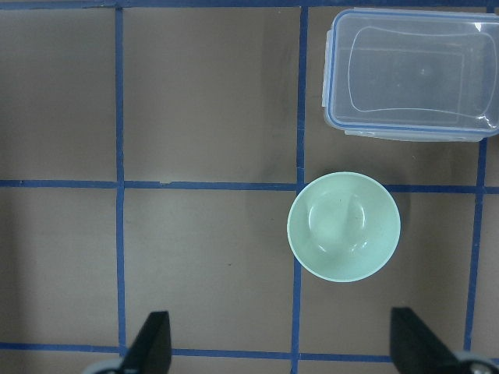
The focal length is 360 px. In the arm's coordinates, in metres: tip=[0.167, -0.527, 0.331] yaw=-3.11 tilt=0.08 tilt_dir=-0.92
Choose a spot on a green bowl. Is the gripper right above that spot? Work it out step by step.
Green bowl: at (344, 220)
Spot straight below the gripper: (272, 222)
Error right in the image ≈ 0.094 m
Error up in the image ≈ 0.004 m
Image right, in the arm's axes = (cos(yaw), sin(yaw)) = (cos(-3.11), sin(-3.11)) = (-1.000, -0.032)
Image up, in the arm's axes = (-sin(yaw), cos(yaw)) = (0.032, -1.000)
Move = error right × image right + error up × image up = 0.094 × (-1.000, -0.032) + 0.004 × (0.032, -1.000) = (-0.094, -0.007) m
Goal = tip + move = (0.167, -0.527) + (-0.094, -0.007) = (0.073, -0.534) m
Length of the move = √((-0.094)² + (-0.007)²) = 0.094 m
Lined up (within 0.02 m)? 0.094 ≥ 0.02, so no
